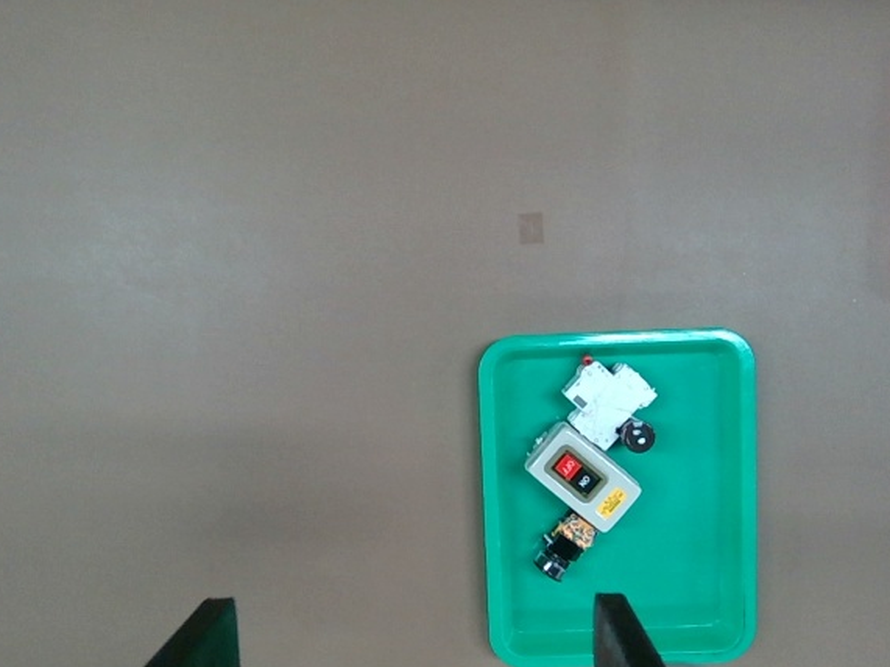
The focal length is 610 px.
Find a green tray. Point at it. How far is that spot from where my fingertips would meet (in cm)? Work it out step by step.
Where the fingertips would meet: at (418, 607), depth ≈ 16.4 cm
Green tray: at (678, 555), depth ≈ 61.1 cm
Ahead = object depth − fingertip depth = 61.1 − 16.4 = 44.7 cm
Right of the fingertips ≈ 23.6 cm
Down from the fingertips ≈ 11.7 cm
Total distance = √(ahead² + right² + down²) = √(44.7² + 23.6² + 11.7²) = 51.9 cm
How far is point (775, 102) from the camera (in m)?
0.57
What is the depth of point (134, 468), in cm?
61.7
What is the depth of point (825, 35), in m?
0.57
